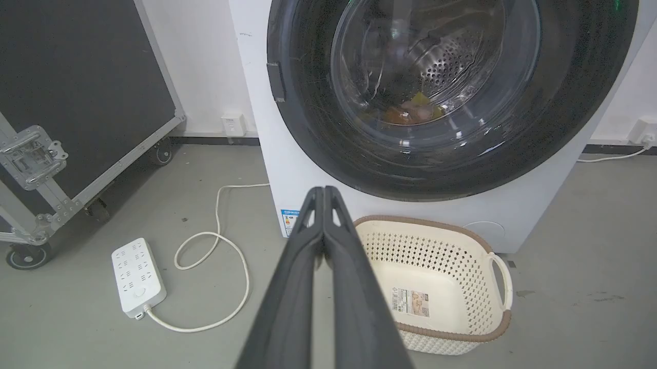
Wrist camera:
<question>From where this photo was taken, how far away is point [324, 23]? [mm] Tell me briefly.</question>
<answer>Seen from the camera, point [324, 23] lies at a depth of 374 mm.</answer>
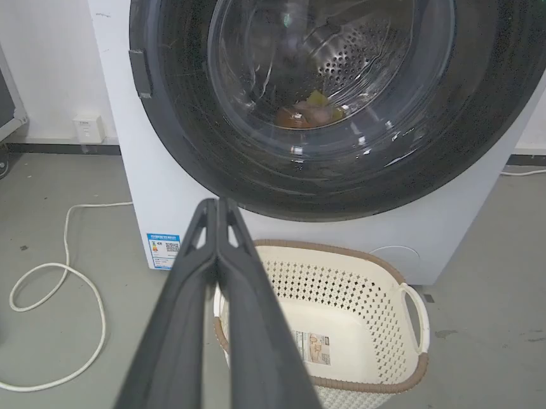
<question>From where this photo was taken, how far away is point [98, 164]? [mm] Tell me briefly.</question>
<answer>Seen from the camera, point [98, 164] lies at a depth of 1058 mm.</answer>
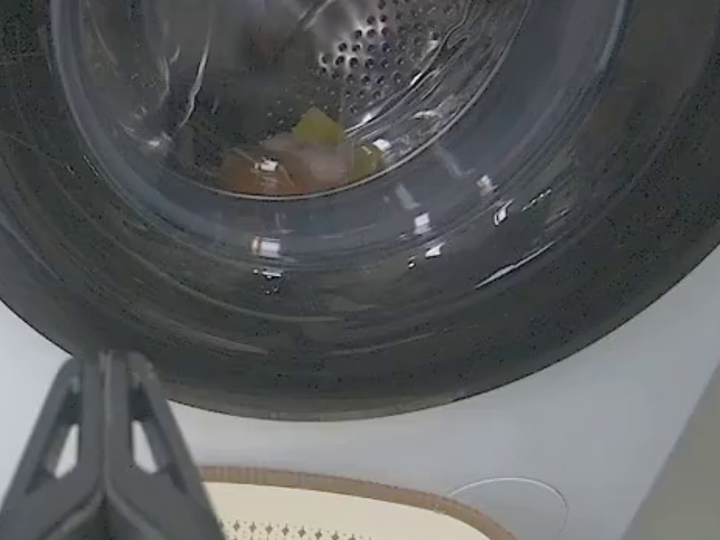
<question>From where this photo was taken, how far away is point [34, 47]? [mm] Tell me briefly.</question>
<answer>Seen from the camera, point [34, 47] lies at a depth of 414 mm.</answer>
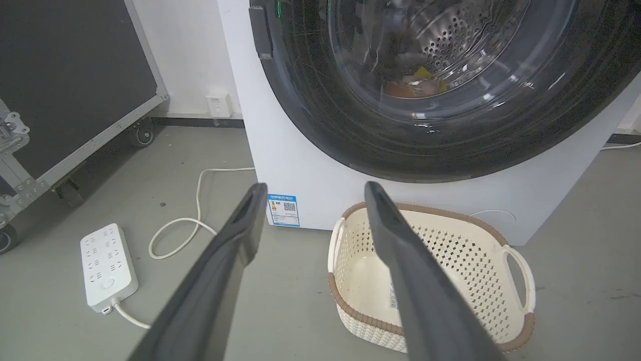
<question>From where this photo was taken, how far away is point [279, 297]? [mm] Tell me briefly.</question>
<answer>Seen from the camera, point [279, 297] lies at a depth of 518 mm.</answer>
